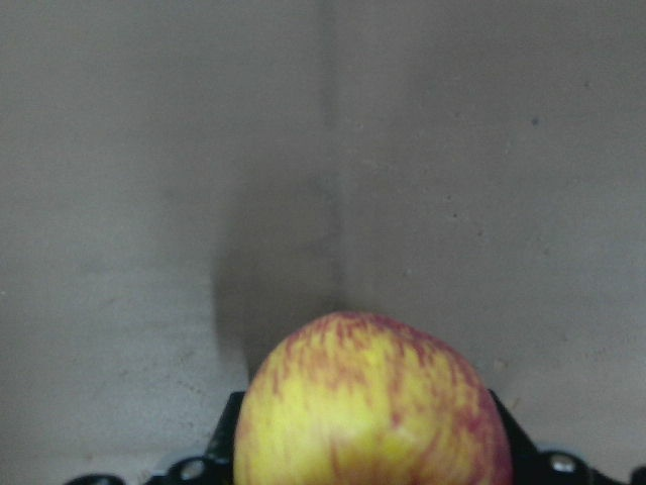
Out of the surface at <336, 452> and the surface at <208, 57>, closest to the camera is the surface at <336, 452>.
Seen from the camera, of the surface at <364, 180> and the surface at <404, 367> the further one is the surface at <364, 180>.
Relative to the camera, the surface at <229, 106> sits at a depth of 14.1 centimetres.
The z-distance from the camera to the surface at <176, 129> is 14.2 centimetres.
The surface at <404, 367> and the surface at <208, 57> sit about 10.4 centimetres from each other.
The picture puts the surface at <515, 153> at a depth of 14.5 centimetres.
